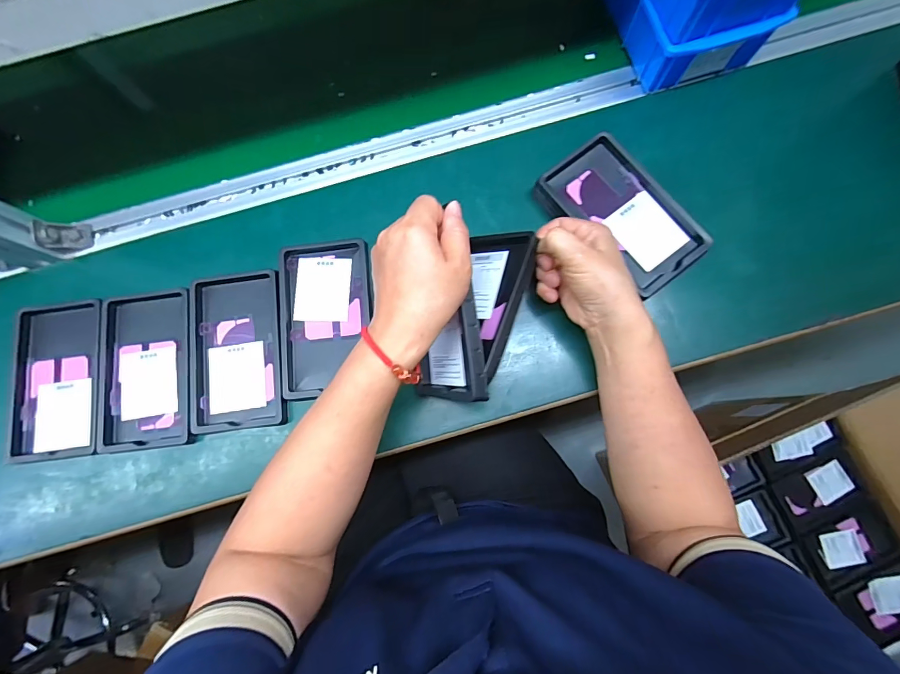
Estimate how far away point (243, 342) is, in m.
0.412
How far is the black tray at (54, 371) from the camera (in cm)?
42.3
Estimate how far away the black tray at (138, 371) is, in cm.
41.9
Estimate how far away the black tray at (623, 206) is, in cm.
41.3
